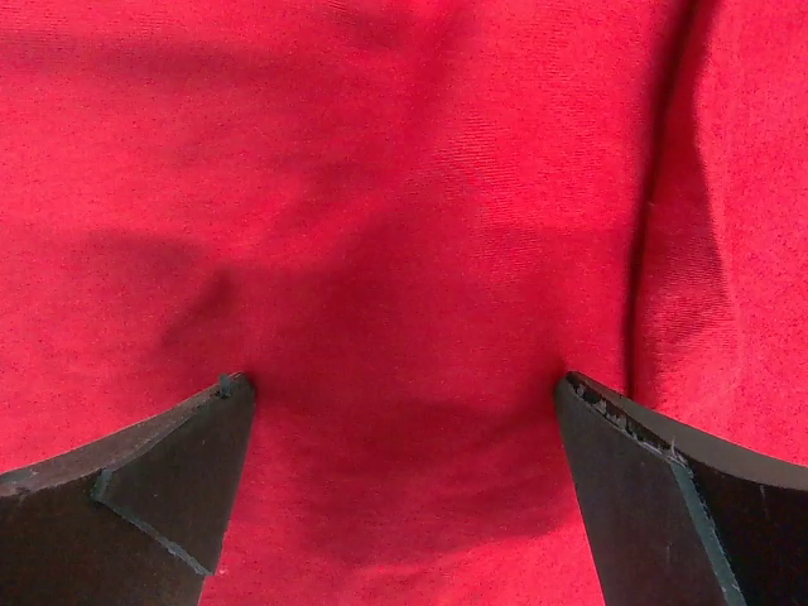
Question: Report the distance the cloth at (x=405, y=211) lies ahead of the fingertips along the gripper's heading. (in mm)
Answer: 26 millimeters

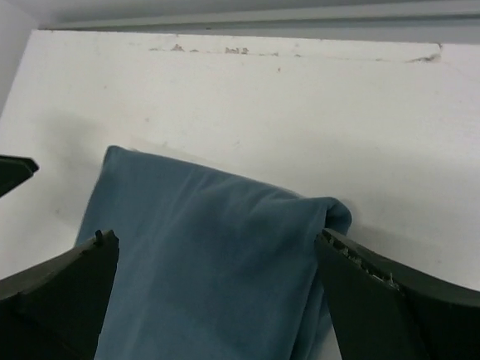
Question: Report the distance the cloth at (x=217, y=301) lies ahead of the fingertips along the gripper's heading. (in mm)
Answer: 13 millimeters

